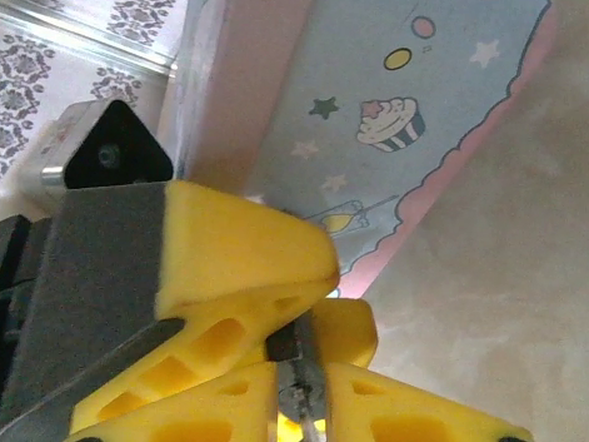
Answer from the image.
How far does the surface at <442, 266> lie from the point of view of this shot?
The distance from the camera to the surface at <442, 266> is 17 centimeters.
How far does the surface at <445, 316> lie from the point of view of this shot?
The distance from the camera to the surface at <445, 316> is 17 centimeters.
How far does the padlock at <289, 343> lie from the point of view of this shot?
The distance from the camera to the padlock at <289, 343> is 10 centimeters.
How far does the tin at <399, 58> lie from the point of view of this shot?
The distance from the camera to the tin at <399, 58> is 10 centimeters.
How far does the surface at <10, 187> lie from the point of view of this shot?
The distance from the camera to the surface at <10, 187> is 16 centimeters.
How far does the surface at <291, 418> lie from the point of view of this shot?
The distance from the camera to the surface at <291, 418> is 11 centimeters.
